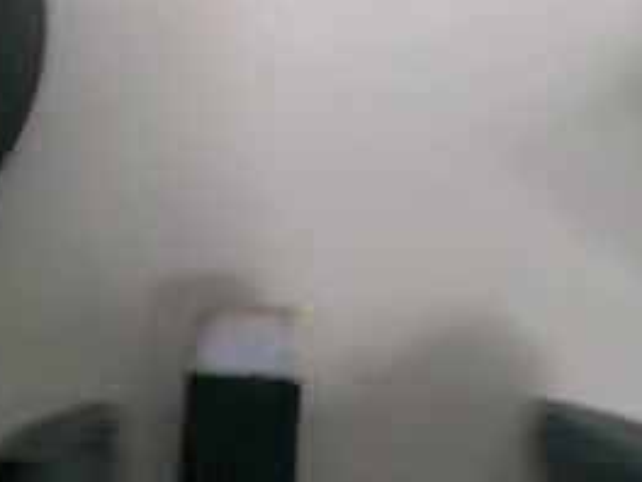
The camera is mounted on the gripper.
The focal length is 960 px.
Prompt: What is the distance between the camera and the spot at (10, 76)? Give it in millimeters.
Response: approximately 101mm

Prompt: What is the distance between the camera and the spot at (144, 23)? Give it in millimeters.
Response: approximately 114mm

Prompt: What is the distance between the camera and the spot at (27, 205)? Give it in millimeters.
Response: approximately 107mm

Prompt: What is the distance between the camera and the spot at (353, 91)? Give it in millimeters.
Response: approximately 113mm

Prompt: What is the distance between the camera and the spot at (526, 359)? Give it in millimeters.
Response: approximately 105mm

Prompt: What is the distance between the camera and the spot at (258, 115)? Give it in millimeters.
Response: approximately 112mm

